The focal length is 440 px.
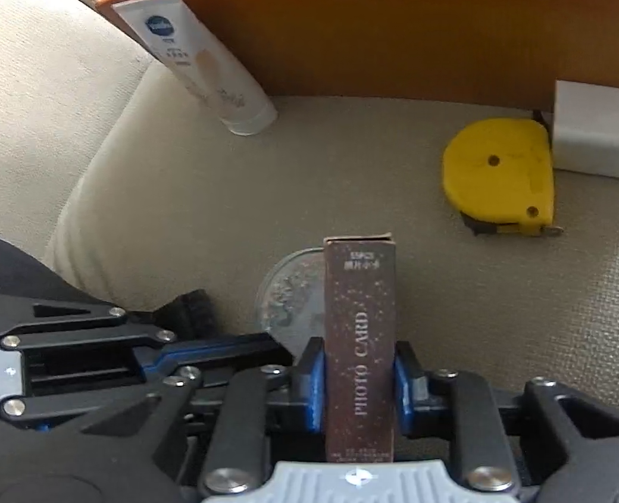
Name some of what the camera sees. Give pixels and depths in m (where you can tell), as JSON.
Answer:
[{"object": "yellow tape measure", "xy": [500, 178]}, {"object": "white charger", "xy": [607, 130], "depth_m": 0.145}, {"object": "orange cardboard box", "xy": [458, 17], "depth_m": 0.147}, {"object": "brown photo card box", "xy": [361, 333], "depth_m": 0.114}]

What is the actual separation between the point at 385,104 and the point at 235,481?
0.207 m

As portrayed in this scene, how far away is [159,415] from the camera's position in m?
0.075

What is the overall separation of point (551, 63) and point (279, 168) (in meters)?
0.156

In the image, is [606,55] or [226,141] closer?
[606,55]

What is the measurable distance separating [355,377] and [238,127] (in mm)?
194

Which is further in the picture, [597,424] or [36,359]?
[36,359]

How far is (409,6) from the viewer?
15.0 cm

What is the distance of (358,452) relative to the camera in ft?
0.366

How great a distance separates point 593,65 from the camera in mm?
141

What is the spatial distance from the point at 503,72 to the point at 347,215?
0.336ft

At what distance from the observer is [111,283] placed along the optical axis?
301mm

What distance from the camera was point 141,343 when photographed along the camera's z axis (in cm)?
14.8

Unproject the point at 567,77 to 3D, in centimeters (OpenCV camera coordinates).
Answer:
(11.0, -7.6, 15.5)

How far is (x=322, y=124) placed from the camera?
24.1 cm

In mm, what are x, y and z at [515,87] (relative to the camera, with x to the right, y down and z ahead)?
(94, -76, 177)

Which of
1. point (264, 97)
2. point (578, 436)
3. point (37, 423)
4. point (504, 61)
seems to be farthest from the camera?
point (264, 97)

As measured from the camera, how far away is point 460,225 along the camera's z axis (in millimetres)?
189
